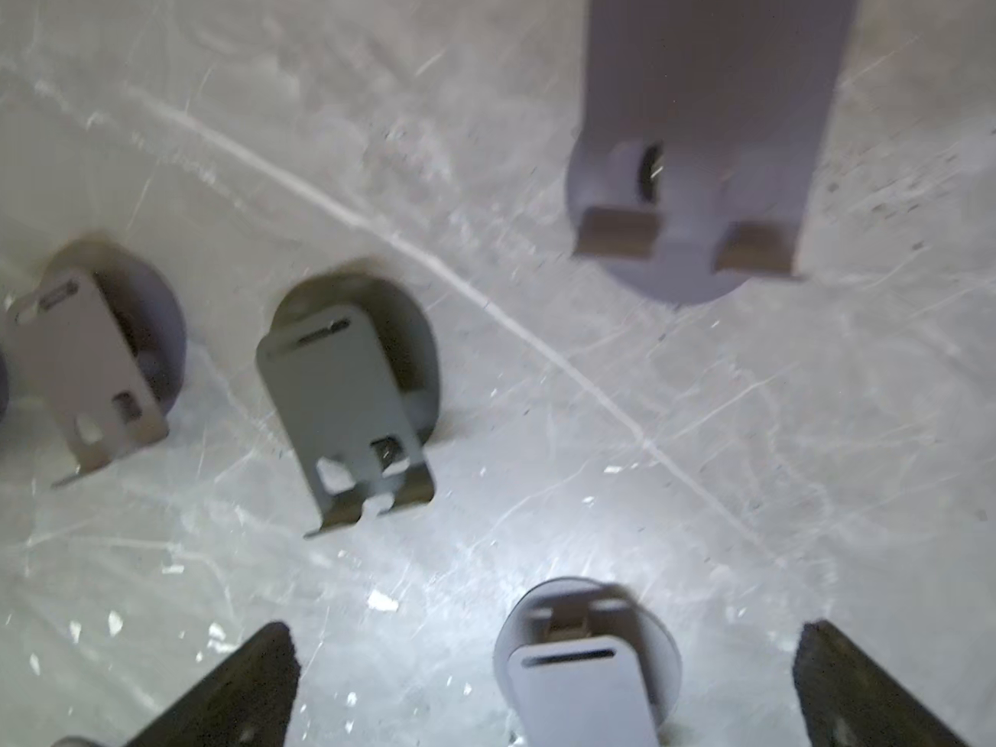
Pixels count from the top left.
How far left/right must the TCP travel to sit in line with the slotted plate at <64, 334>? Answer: 0.218 m to the left
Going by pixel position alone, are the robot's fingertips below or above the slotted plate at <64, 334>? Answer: below
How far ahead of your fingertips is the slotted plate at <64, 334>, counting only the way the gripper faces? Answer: 0.151 m
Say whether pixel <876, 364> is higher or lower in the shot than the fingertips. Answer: higher
